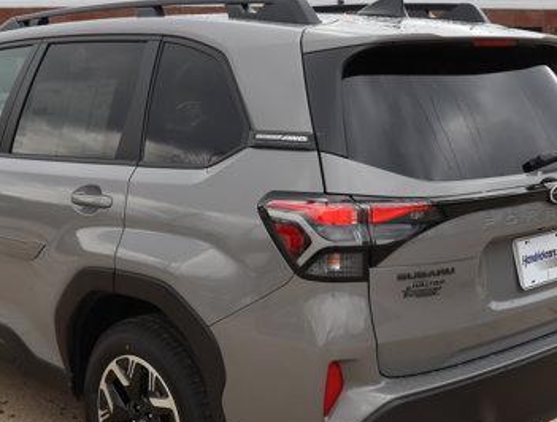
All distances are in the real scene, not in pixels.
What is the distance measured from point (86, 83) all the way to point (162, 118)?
533mm

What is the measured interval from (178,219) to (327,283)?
606mm

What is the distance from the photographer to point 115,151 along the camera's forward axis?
3428 millimetres

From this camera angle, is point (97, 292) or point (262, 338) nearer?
point (262, 338)

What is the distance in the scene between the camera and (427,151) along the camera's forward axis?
9.48ft

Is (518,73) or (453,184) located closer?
(453,184)

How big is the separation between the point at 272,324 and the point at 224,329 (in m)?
0.18

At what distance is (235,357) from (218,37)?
1.10m

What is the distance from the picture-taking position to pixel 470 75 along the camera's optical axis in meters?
3.20

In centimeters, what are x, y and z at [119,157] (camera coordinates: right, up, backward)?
(-58, 19, -340)

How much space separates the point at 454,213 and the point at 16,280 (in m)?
1.85

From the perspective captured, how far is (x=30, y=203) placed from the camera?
11.9ft

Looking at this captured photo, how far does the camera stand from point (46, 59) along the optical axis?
3.92m

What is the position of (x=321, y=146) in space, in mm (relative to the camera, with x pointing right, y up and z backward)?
(127, 192, -2820)

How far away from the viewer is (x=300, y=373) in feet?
9.03

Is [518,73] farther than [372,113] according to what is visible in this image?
Yes

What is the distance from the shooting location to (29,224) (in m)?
3.63

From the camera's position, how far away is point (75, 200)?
3434mm

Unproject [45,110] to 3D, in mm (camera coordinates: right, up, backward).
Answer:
(-963, 417, -3833)

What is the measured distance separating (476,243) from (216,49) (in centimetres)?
108

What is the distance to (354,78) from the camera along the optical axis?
115 inches
